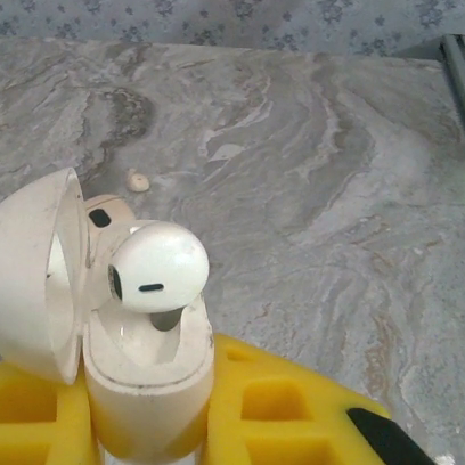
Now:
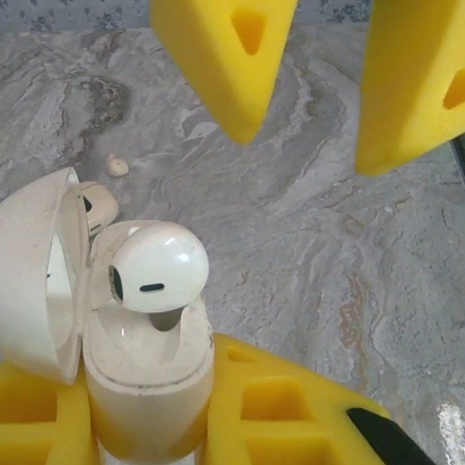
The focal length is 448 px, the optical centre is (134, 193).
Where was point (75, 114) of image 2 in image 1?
[97, 124]
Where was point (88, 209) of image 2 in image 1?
[107, 222]
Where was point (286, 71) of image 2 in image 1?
[314, 99]
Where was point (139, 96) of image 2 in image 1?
[163, 112]
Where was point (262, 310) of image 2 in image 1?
[283, 346]
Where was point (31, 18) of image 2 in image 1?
[57, 25]
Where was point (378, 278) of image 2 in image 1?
[407, 323]
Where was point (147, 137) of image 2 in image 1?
[169, 154]
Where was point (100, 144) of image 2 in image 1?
[121, 157]
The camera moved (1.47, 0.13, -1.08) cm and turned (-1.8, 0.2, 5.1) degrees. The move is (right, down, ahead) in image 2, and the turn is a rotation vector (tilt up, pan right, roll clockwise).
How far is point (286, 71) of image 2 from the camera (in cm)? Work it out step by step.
Match in image 1: (314, 99)
Lens distortion: small
Corrected for the turn = (314, 99) rotated by (1.8, -0.2, -5.1) degrees = (304, 69)
Shift in x = 304 - 286 = 18 px
Pixels from centre = 304 - 134 = 170 px
Depth = (focal length × move right - pixels from centre × move ahead) / shift = (448 × 1.47 - 170 × (-1.08)) / 18 = (658.56 - (-183.6)) / 18 = 842.16 / 18 = 46.8 cm
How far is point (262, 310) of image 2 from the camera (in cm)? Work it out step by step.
Match in image 1: (283, 346)
Lens distortion: small
Corrected for the turn = (283, 346) rotated by (1.8, -0.2, -5.1) degrees = (292, 317)
Shift in x = 292 - 262 = 30 px
Pixels from centre = 292 - 134 = 158 px
Depth = (focal length × move right - pixels from centre × move ahead) / shift = (448 × 1.47 - 158 × (-1.08)) / 30 = (658.56 - (-170.64)) / 30 = 829.2 / 30 = 27.6 cm
